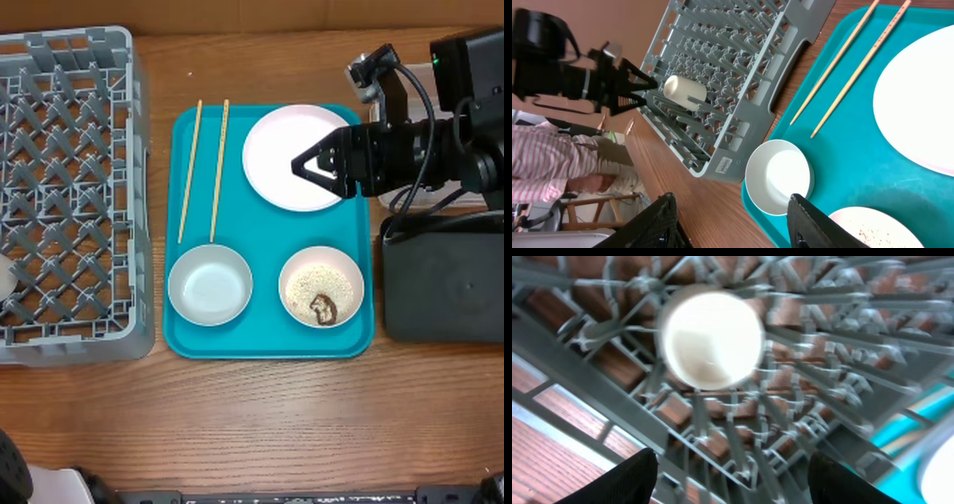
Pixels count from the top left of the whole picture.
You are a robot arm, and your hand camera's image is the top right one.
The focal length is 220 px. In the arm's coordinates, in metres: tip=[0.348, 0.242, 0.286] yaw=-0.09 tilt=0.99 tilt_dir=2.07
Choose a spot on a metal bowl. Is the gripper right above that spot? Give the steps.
Metal bowl: pixel (778, 175)
Going straight down, the gripper lands at: (869, 203)
Gap right in the image ≈ -0.136 m
Gap up in the image ≈ 0.047 m
Image right, in the arm's axes = (cos(yaw), sin(yaw)) = (cos(-0.09), sin(-0.09)) = (0.996, -0.090)
Image up, in the arm's axes = (-sin(yaw), cos(yaw)) = (0.090, 0.996)
Move = gap right * image right + gap up * image up = -0.136 * (0.996, -0.090) + 0.047 * (0.090, 0.996) = (-0.131, 0.059) m
Goal = tip + move = (0.348, 0.242) + (-0.131, 0.059) = (0.217, 0.301) m
Length of the move = sqrt((-0.131)^2 + 0.059^2) = 0.144 m
Lined up (within 0.02 m)? 0.144 >= 0.02, so no
